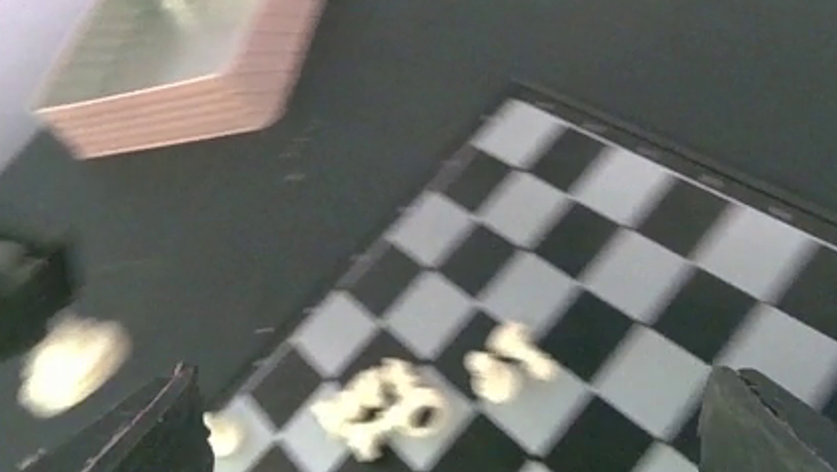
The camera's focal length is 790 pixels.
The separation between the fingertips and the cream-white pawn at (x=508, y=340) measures 21.0 cm.
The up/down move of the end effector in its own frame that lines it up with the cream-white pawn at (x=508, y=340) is 12.7 cm down.
